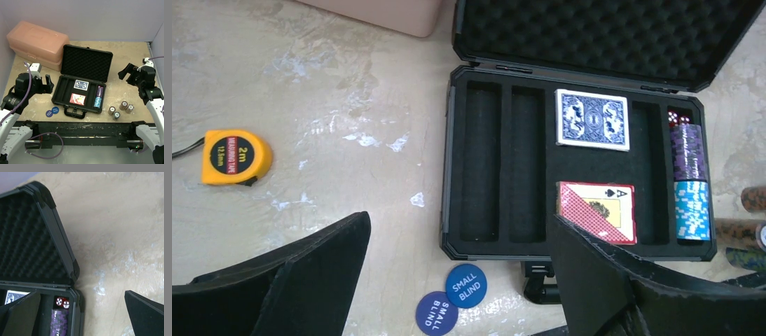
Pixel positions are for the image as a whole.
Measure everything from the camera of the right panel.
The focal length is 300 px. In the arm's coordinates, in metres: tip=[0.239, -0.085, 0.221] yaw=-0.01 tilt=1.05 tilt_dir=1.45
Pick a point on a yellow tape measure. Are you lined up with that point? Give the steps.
Yellow tape measure: pixel (233, 156)
Where the gripper would land, going straight down: (431, 225)
Gap right in the picture ≈ -0.204 m
Gap up in the picture ≈ 0.067 m
Picture right, in the arm's axes = (cos(yaw), sin(yaw)) = (cos(-0.01), sin(-0.01)) = (1.000, -0.010)
Picture up, in the arm's axes = (-sin(yaw), cos(yaw)) = (0.010, 1.000)
Move = gap right * picture right + gap up * picture up = -0.204 * (1.000, -0.010) + 0.067 * (0.010, 1.000) = (-0.203, 0.069) m
Goal = tip + move = (0.239, -0.085) + (-0.203, 0.069) = (0.036, -0.016) m
Distance to move = sqrt((-0.203)^2 + 0.069^2) = 0.214 m
Lined up (within 0.02 m)? 0.214 >= 0.02, so no
